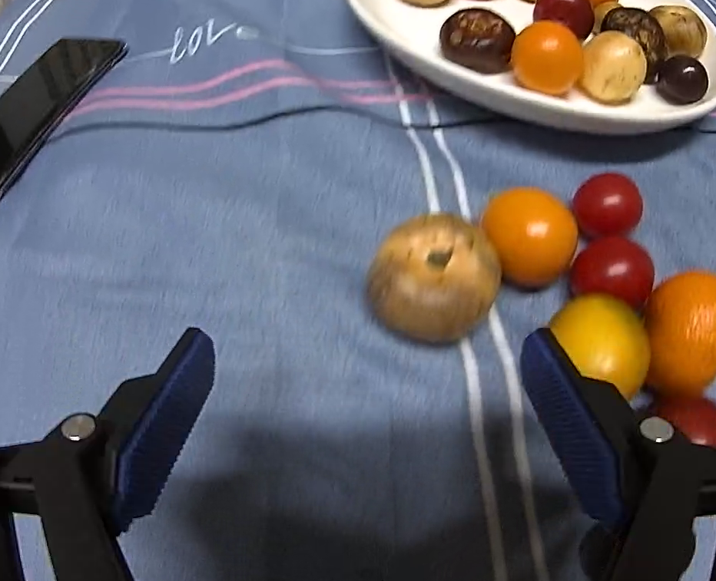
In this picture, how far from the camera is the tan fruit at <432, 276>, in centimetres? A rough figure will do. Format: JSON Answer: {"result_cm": 15}
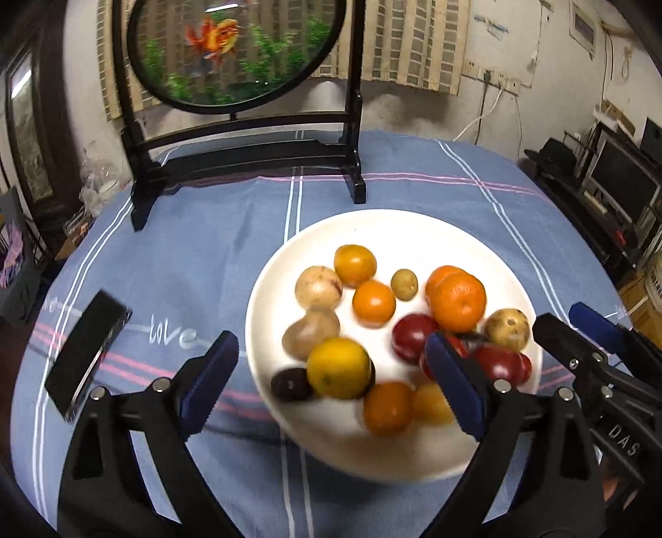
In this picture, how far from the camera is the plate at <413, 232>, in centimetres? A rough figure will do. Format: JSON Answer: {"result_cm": 27}
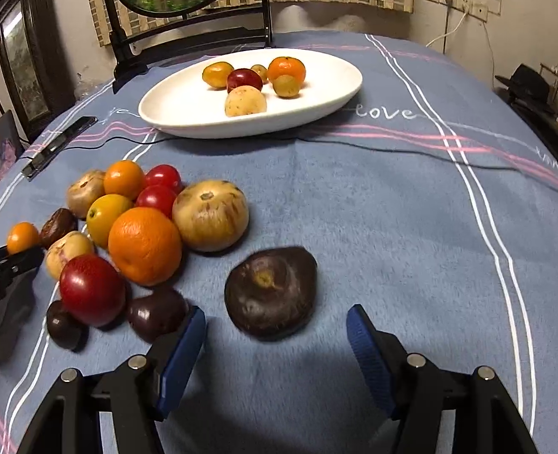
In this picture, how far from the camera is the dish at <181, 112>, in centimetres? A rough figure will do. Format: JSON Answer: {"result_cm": 27}
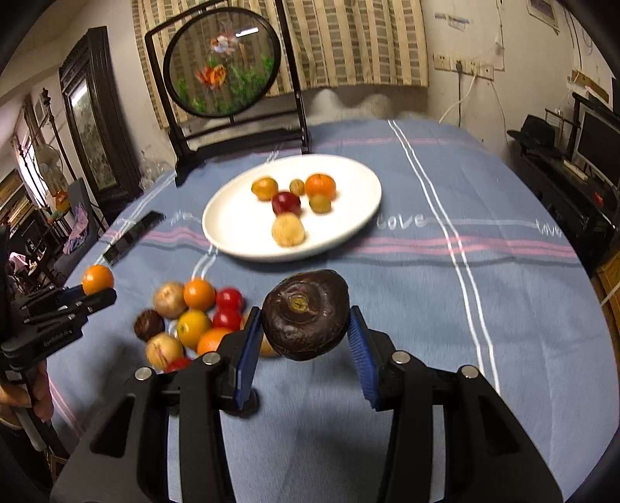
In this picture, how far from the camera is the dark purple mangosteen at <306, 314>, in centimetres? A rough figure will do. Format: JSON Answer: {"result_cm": 11}
